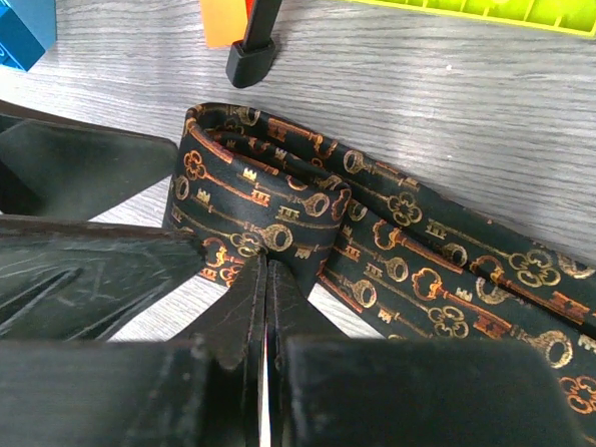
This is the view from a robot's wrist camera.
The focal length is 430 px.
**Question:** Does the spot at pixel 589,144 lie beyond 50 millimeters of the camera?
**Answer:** Yes.

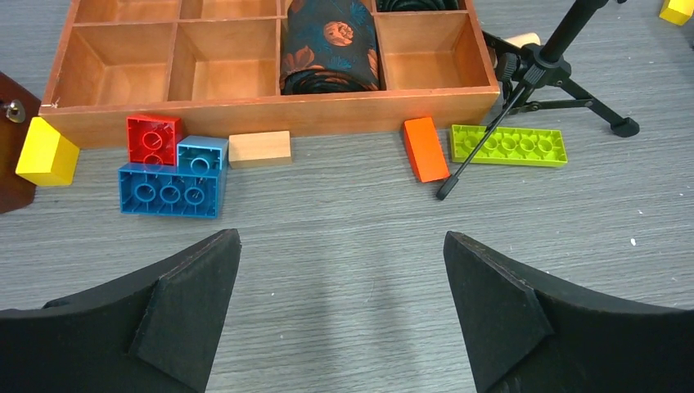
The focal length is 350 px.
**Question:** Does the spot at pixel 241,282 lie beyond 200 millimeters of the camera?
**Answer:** Yes.

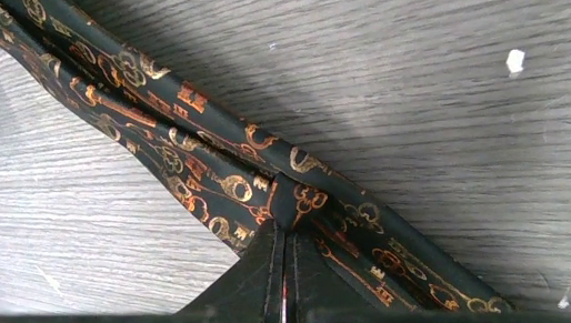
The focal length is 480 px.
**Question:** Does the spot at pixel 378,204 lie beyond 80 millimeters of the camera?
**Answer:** Yes.

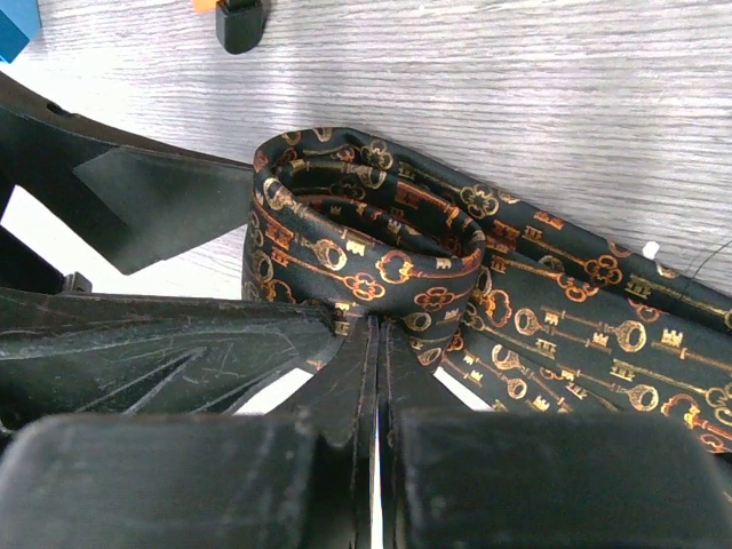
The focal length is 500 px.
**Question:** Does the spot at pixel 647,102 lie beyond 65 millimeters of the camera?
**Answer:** Yes.

